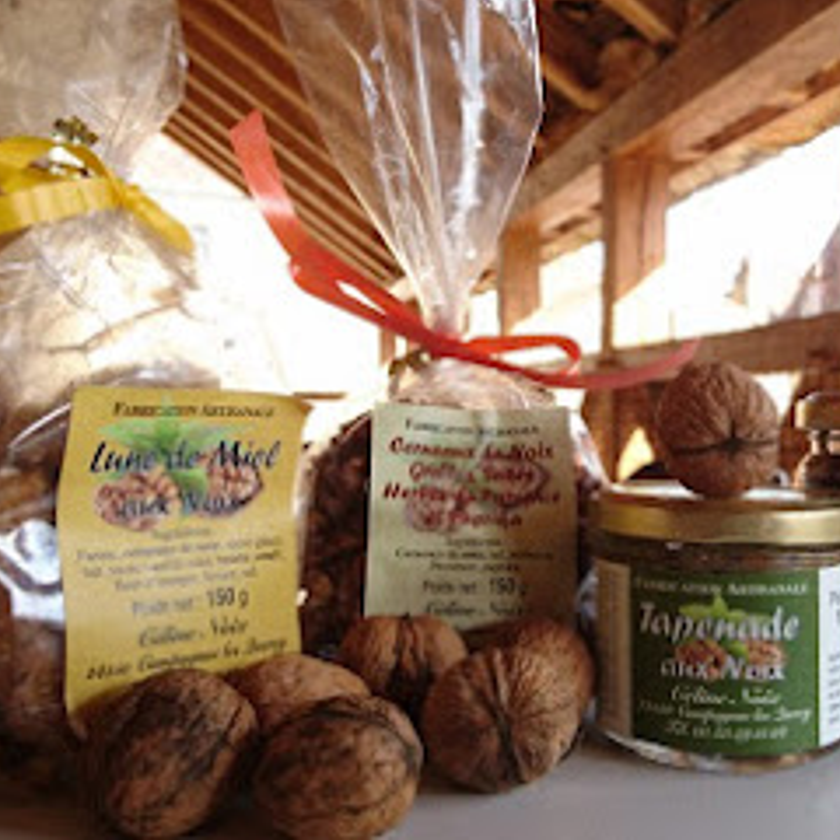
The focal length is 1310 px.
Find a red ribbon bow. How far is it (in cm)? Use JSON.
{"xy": [390, 306], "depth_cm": 39.1}
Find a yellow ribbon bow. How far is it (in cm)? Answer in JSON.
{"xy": [36, 197], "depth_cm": 33.6}
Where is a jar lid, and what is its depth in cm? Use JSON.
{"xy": [726, 516], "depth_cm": 32.0}
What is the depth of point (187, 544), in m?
0.332
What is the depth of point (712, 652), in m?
0.319
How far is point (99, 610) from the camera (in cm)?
31.5
